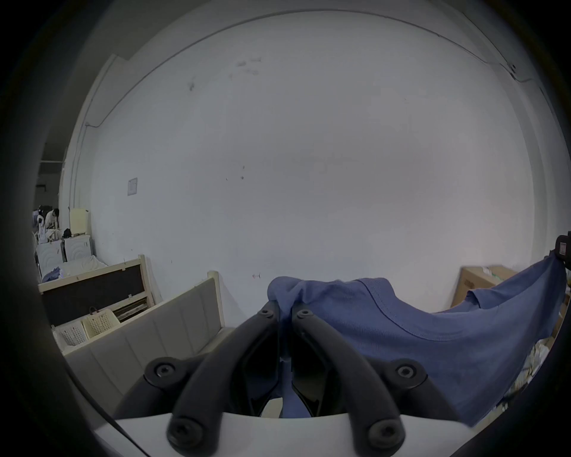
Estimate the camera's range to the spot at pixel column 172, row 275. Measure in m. 1.083 meters
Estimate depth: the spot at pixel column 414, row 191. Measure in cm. 67.8 centimeters
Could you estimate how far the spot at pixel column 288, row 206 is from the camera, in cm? 83.9 centimeters
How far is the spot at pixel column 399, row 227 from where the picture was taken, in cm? 71.7 centimeters
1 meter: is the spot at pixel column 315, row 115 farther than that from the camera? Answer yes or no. no
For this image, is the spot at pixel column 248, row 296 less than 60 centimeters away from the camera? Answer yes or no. no
